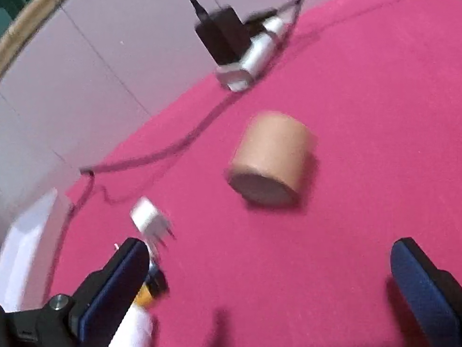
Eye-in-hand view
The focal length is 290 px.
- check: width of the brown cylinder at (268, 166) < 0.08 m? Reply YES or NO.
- YES
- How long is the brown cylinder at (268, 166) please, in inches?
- I'd guess 2.6 in.
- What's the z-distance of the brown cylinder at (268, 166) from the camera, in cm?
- Roughly 17.7 cm from the viewpoint.
